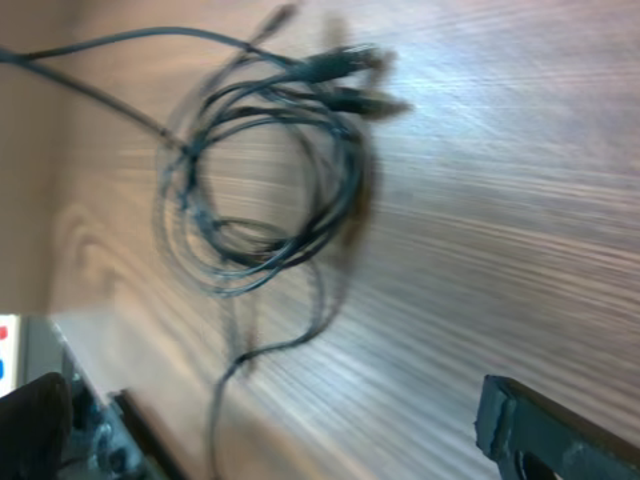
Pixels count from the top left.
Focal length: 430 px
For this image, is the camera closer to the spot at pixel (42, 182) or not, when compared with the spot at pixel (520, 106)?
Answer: Nope.
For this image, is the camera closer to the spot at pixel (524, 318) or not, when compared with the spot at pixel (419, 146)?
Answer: Yep.
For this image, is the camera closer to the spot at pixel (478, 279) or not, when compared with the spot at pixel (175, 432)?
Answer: Yep.
